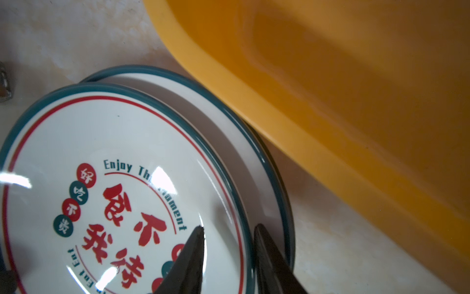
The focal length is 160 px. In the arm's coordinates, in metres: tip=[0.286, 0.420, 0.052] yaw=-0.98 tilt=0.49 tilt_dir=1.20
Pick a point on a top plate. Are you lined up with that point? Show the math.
Top plate: at (121, 179)
Spot straight below the gripper: (228, 232)
Offset right in the picture ≈ -0.081 m
Offset up in the picture ≈ 0.022 m
Picture right, in the arm's axes = (cos(yaw), sin(yaw)) = (cos(-0.98), sin(-0.98)) = (0.557, -0.830)
Picture up, in the arm's axes = (-sin(yaw), cos(yaw)) = (0.830, 0.557)
Move = offset right × picture right + offset up × picture up = -0.081 × (0.557, -0.830) + 0.022 × (0.830, 0.557) = (-0.027, 0.079) m
Target = tip + move = (0.286, 0.420) + (-0.027, 0.079) = (0.259, 0.499) m
Length of the move = √((-0.027)² + 0.079²) = 0.083 m
Lined up (within 0.02 m)? 0.083 ≥ 0.02, so no
